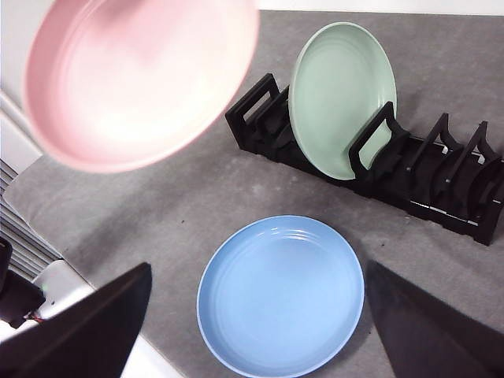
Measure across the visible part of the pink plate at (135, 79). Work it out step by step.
Real span ≈ 18.8 cm
Opposite edges: (21, 86), (239, 86)
Span in pixels = 239 - 21 = 218 px
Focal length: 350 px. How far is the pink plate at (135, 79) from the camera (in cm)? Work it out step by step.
Distance from the camera = focal length * real span / span in pixels = 350 * 18.8 / 218 = 30.2 cm
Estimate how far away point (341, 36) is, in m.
0.454
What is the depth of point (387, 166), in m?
0.488
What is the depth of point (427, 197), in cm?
42.7
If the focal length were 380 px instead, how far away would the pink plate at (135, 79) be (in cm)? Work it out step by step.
Distance from the camera = focal length * real span / span in pixels = 380 * 18.8 / 218 = 32.8 cm
